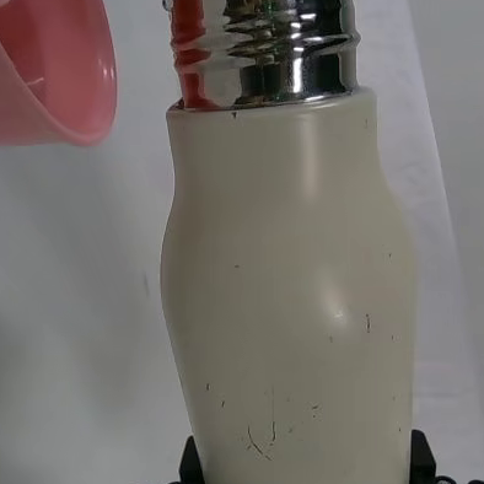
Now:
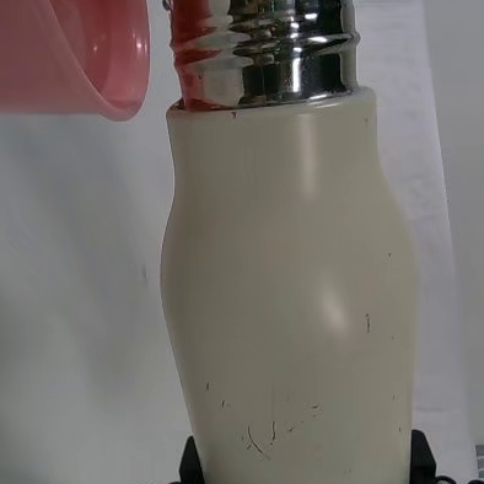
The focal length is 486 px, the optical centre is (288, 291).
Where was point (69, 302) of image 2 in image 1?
[70, 318]
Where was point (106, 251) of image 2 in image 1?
[104, 264]
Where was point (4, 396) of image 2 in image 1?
[11, 413]
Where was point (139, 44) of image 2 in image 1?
[105, 71]
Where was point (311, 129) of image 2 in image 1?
moved
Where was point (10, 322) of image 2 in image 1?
[12, 342]
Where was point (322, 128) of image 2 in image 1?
moved
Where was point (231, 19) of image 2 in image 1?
moved
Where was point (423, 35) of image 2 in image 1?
[409, 21]
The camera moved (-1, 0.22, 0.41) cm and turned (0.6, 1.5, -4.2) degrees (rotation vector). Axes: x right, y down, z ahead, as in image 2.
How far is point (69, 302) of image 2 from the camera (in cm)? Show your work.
Match in image 1: (70, 318)
Lens distortion: small
Without the rotation = (70, 318) rotated by (-0.6, -1.5, 4.2) degrees = (53, 307)
Disparity in x = 53 − 69 = -16 px
Pixels from centre = 53 − 288 = -235 px
Depth = (focal length × move right − pixels from centre × move ahead) ÷ disparity = (486 × (-1) − (-235) × 0.41) ÷ (-16) = (-486 − (-96.35)) ÷ (-16) = -389.65 ÷ (-16) = 24.4 cm
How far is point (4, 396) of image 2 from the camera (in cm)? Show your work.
Match in image 1: (11, 413)
Lens distortion: small
Without the rotation = (11, 413) rotated by (-0.6, -1.5, 4.2) degrees = (-15, 399)
Disparity in x = -15 − 4 = -19 px
Pixels from centre = -15 − 288 = -303 px
Depth = (focal length × move right − pixels from centre × move ahead) ÷ disparity = (486 × (-1) − (-303) × 0.41) ÷ (-19) = (-486 − (-124.23)) ÷ (-19) = -361.77 ÷ (-19) = 19.0 cm
